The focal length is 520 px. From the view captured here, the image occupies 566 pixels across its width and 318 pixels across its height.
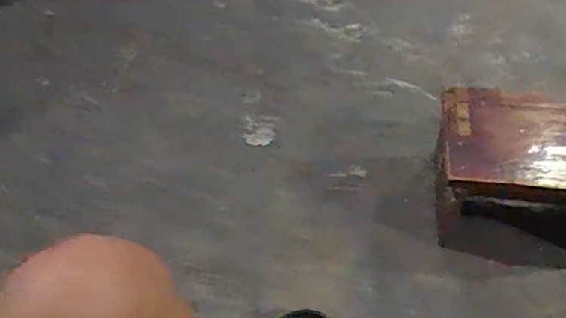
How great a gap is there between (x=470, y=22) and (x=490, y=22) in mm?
57

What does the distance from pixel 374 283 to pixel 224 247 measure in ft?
0.90

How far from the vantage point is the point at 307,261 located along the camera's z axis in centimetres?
92.2

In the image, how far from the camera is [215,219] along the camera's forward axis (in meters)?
0.99

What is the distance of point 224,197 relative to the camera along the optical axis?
104.2cm

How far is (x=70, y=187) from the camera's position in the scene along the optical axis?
1.18 meters

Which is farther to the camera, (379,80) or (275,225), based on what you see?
(379,80)

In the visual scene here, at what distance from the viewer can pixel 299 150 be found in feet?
3.68

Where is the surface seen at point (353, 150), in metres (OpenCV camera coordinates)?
(0.150, -0.017, 1.093)

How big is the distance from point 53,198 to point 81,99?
11.44 inches

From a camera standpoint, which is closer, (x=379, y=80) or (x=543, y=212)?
(x=543, y=212)

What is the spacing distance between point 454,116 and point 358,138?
29.5 centimetres

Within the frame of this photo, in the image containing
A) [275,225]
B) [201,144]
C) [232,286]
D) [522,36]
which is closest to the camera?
[232,286]

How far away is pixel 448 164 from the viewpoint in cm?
82.1

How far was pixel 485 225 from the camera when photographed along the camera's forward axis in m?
0.92

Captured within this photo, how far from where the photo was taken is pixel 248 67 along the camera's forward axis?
4.202 ft

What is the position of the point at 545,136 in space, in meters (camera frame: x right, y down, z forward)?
(0.426, -0.037, 0.823)

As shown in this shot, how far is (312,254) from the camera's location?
93.3 cm

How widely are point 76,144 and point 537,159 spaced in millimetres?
951

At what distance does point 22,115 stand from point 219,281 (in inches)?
31.00

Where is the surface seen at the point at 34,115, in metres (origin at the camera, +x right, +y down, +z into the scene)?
(-0.634, -0.111, 1.366)

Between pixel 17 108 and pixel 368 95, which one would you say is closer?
pixel 368 95

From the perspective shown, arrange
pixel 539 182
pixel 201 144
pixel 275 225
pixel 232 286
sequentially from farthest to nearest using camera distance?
pixel 201 144 → pixel 275 225 → pixel 232 286 → pixel 539 182
